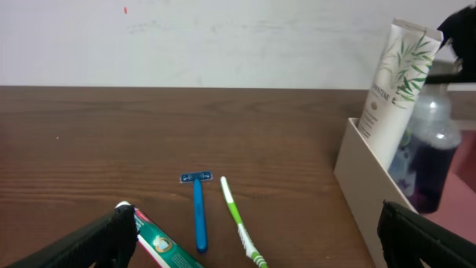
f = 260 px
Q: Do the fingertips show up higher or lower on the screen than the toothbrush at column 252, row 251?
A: higher
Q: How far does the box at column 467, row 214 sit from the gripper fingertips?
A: roughly 356 millimetres
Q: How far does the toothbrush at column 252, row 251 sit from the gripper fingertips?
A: roughly 179 millimetres
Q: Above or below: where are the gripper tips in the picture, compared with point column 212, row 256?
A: above
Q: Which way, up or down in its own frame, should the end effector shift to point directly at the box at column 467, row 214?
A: down
